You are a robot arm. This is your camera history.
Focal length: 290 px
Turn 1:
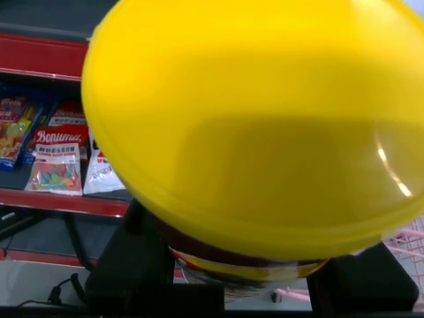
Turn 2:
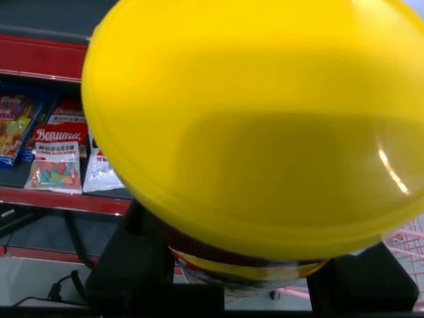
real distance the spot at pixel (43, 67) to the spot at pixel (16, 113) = 0.50 meters
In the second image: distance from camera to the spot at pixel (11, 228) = 0.97 meters
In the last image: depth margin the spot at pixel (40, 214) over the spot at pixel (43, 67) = 0.70 meters
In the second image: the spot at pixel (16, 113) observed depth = 0.70 meters
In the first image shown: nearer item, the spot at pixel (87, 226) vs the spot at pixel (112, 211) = the spot at pixel (112, 211)
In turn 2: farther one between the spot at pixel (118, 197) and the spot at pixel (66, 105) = the spot at pixel (66, 105)
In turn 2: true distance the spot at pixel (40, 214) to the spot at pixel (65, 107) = 0.47 meters
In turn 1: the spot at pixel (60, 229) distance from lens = 1.00 meters
